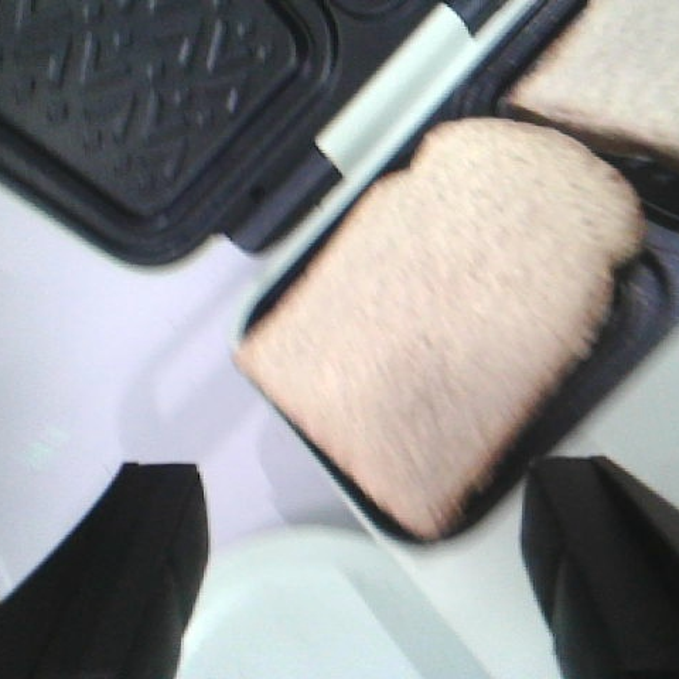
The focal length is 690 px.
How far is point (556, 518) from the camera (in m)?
0.097
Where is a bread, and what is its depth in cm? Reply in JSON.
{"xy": [456, 296], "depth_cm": 23.0}
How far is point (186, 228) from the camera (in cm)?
27.7
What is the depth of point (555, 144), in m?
0.233
